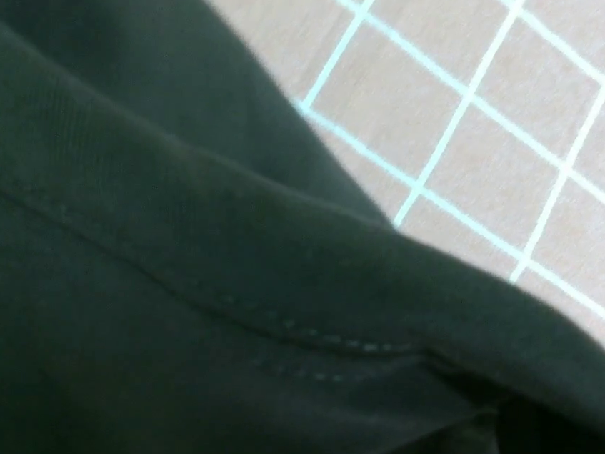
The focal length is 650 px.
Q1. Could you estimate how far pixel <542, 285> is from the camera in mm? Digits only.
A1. 227

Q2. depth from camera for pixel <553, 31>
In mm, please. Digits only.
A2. 237

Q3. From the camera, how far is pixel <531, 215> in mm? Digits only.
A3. 228

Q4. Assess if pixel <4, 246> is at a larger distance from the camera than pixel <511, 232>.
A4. no

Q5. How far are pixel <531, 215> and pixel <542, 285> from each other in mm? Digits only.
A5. 25

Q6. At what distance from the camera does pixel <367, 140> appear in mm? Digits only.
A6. 215

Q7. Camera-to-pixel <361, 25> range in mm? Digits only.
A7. 218

